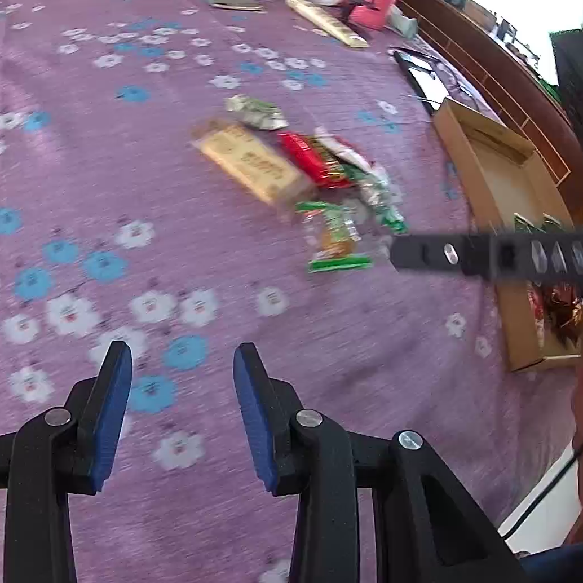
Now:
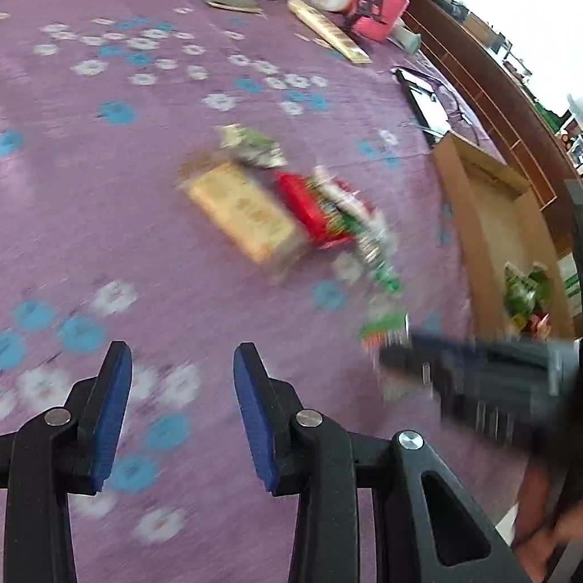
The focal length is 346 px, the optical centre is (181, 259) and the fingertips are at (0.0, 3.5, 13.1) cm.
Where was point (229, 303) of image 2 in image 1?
[242, 237]
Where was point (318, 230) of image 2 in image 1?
[321, 176]
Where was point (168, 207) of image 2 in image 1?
[182, 162]
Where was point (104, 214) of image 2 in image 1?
[124, 170]
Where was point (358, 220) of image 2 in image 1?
[359, 168]
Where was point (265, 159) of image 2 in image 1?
[268, 121]
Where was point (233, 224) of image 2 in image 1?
[241, 173]
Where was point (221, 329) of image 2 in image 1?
[236, 258]
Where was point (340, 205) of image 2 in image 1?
[341, 155]
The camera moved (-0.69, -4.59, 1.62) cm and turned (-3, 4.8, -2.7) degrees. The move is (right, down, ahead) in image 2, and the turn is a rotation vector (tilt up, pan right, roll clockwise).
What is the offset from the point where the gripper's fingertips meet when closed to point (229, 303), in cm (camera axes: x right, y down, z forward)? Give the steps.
In image 1: (242, 237)
Lens distortion: small
With the camera's turn undone = (242, 237) rotated by (3, -4.8, 2.7) degrees = (214, 221)
Parallax in y = 221 - 303 = -82 px
Pixels from centre = 221 - 259 = -38 px
Depth = (focal length * move down - pixels from centre * move ahead) / parallax = (346 * (-4.59) - (-38) * 1.62) / (-82) = (-1588.14 - (-61.56)) / (-82) = -1526.58 / (-82) = 18.6 cm
Right of the camera = (x - centre x) * depth / focal length = (229 - 181) * 18.6 / 346 = 2.6 cm
Down from the camera = (y - centre y) * depth / focal length = (303 - 259) * 18.6 / 346 = 2.4 cm
Offset = (right, down, depth) - fingertips = (2.6, 2.4, 18.6) - (0.0, 3.5, 13.1) = (2.6, -1.1, 5.5) cm
Between the fingers? no
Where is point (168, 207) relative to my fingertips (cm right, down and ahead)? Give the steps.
In image 1: (182, 162)
Lens distortion: small
With the camera's turn undone = (182, 162) rotated by (3, -4.8, 2.7) degrees = (158, 141)
Parallax in y = 141 - 207 = -66 px
Pixels from centre = 141 - 259 = -118 px
Depth = (focal length * move down - pixels from centre * move ahead) / parallax = (346 * (-4.59) - (-118) * 1.62) / (-66) = (-1588.14 - (-191.16)) / (-66) = -1396.98 / (-66) = 21.2 cm
Right of the camera = (x - centre x) * depth / focal length = (168 - 181) * 21.2 / 346 = -0.8 cm
Down from the camera = (y - centre y) * depth / focal length = (207 - 259) * 21.2 / 346 = -3.2 cm
Offset = (right, down, depth) - fingertips = (-0.8, -3.2, 21.2) - (0.0, 3.5, 13.1) = (-0.8, -6.7, 8.1) cm
Between the fingers? no
